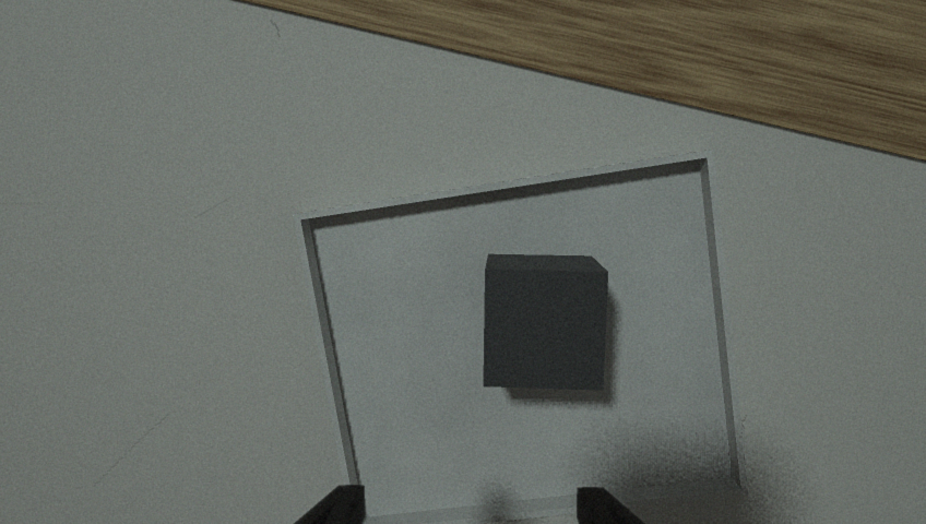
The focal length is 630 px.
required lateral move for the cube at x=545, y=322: right
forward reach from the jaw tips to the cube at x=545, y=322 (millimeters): 72
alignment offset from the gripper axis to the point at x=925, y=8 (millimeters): 158 right, 129 up
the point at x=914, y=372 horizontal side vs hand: right
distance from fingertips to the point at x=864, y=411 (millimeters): 187
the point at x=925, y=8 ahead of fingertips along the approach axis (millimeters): 102
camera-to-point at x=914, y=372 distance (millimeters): 238
